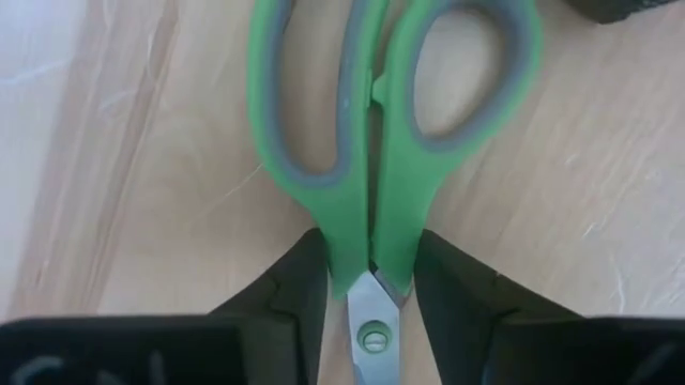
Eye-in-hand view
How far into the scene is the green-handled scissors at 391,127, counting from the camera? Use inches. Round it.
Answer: 3
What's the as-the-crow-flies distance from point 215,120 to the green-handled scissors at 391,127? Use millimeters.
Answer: 49
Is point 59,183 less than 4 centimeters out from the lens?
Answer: no
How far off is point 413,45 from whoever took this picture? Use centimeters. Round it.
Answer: 8
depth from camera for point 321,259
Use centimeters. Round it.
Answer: 9
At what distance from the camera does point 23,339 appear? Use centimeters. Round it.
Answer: 3
